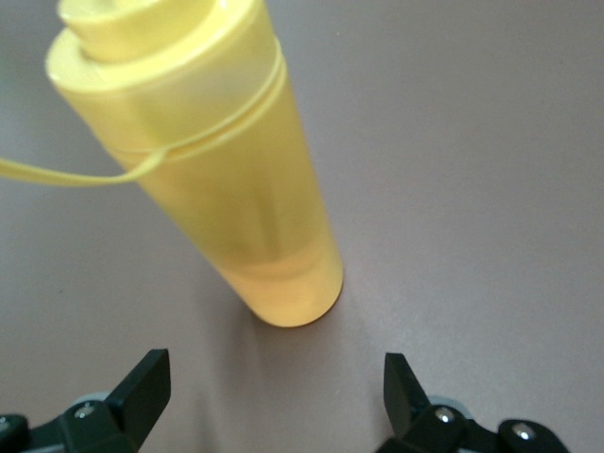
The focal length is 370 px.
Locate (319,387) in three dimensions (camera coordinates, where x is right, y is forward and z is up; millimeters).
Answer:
(8, 192, -84)

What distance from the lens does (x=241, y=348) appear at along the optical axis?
0.21m

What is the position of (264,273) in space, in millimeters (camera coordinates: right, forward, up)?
(-17, 156, -19)

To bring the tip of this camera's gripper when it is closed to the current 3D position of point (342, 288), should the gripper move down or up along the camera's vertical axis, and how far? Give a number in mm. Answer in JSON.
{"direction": "up", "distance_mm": 23}

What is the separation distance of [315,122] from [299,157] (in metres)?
0.19

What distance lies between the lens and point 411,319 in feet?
0.66

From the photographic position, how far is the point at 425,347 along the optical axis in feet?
0.63

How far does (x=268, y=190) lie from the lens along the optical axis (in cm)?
11.9

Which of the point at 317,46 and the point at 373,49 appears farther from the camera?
the point at 317,46

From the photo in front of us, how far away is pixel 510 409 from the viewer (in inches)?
6.64

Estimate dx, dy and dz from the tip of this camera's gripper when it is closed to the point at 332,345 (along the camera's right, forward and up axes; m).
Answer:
(0.027, 0.039, -0.006)

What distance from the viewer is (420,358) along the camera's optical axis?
0.19 metres

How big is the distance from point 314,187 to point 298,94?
0.681 ft

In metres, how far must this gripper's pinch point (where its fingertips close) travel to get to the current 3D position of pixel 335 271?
0.06

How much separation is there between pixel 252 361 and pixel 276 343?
0.02m

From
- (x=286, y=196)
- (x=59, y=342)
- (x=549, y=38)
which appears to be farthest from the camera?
(x=549, y=38)

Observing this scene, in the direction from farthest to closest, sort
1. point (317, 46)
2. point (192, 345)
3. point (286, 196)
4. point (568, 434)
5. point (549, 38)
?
point (317, 46)
point (549, 38)
point (192, 345)
point (568, 434)
point (286, 196)

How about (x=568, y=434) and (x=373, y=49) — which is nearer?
(x=568, y=434)

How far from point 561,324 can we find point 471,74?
8.19 inches

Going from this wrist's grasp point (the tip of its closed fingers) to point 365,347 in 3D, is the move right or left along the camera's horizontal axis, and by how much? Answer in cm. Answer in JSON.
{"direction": "right", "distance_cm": 4.4}

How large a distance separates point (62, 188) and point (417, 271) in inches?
12.59

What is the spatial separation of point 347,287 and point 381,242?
0.04 metres

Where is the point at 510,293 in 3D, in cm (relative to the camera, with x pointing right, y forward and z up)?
(11.2, 19.7, -3.5)

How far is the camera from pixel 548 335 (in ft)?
0.59

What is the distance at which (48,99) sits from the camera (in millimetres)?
433

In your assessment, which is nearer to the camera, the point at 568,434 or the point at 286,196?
the point at 286,196

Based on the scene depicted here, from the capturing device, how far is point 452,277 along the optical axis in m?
0.21
